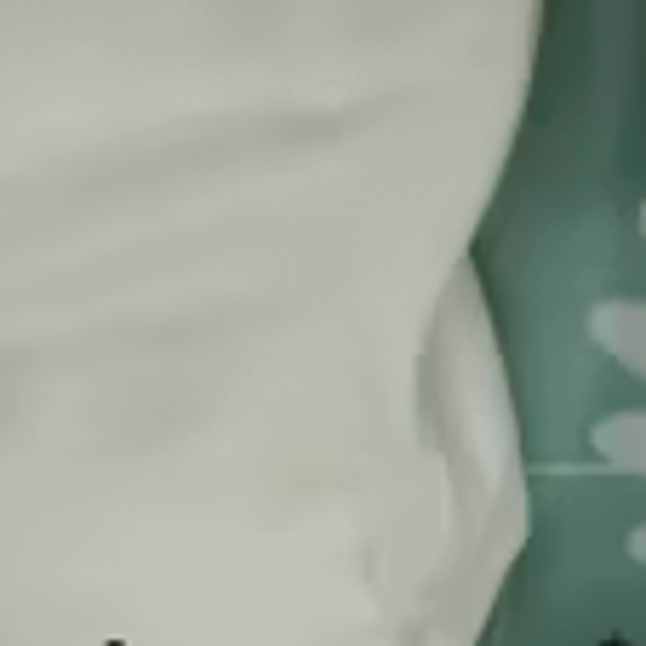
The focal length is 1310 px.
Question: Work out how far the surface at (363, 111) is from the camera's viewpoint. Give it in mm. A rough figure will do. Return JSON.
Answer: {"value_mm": 212}

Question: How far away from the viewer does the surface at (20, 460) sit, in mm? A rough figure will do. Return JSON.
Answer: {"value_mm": 281}

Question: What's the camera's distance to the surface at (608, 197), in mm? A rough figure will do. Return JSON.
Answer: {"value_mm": 200}

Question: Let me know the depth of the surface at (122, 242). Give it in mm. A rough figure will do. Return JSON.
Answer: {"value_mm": 245}

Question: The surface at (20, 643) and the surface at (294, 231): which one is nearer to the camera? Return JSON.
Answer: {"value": "surface at (294, 231)"}

